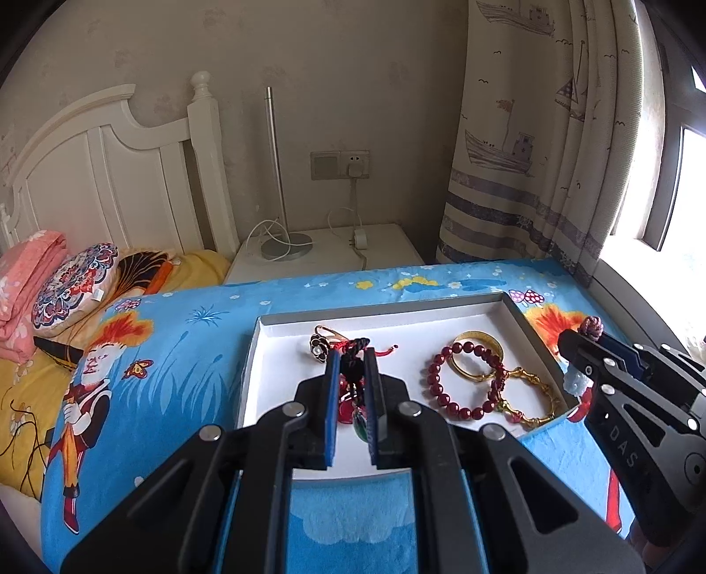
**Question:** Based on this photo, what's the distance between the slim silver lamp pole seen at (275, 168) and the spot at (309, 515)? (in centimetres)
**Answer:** 72.3 centimetres

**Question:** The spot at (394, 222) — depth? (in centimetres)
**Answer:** 87.8 centimetres

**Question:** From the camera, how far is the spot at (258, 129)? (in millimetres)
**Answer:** 653 millimetres

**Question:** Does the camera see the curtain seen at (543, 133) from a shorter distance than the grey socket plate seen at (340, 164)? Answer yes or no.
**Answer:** yes

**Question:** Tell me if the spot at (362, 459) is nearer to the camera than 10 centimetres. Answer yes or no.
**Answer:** no

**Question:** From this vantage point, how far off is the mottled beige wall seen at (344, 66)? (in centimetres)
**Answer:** 57.6 centimetres

